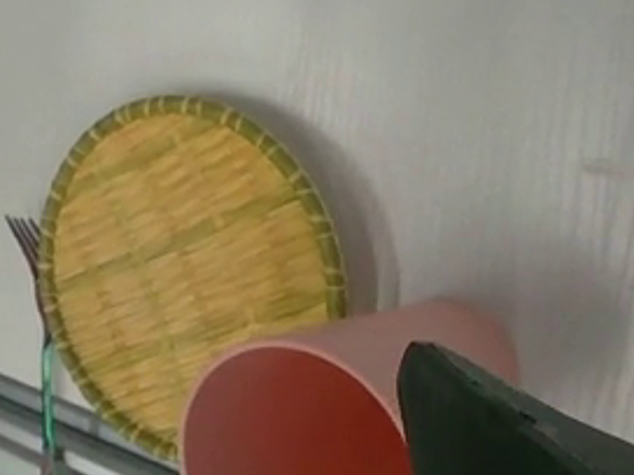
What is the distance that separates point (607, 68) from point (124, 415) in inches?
10.80

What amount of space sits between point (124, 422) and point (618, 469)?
387mm

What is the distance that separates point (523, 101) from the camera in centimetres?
36.1

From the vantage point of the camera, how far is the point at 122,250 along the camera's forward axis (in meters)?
0.46

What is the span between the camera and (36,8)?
1.547ft

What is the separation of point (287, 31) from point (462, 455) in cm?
30.2

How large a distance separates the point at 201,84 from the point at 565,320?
0.19 meters

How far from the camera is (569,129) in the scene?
1.163ft

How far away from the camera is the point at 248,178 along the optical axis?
16.08 inches

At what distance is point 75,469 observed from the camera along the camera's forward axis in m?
0.51

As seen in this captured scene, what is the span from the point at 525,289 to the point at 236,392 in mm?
129

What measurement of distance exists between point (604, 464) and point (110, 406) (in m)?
0.39

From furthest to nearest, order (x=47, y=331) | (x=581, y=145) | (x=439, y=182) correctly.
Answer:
(x=47, y=331) → (x=439, y=182) → (x=581, y=145)

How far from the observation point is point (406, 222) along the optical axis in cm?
39.2

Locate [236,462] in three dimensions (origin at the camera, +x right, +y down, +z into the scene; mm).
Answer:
(-28, 77, 314)

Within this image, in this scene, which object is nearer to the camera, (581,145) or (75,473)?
(581,145)

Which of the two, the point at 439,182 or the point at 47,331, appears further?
the point at 47,331

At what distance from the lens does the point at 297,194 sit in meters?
0.39

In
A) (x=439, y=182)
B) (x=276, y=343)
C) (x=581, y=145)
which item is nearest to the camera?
(x=276, y=343)

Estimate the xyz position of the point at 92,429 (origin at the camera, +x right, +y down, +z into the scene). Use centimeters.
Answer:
(-12.6, 10.8, 50.0)

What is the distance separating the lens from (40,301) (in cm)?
49.5

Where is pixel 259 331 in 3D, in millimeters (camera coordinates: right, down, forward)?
(-27, 43, 422)
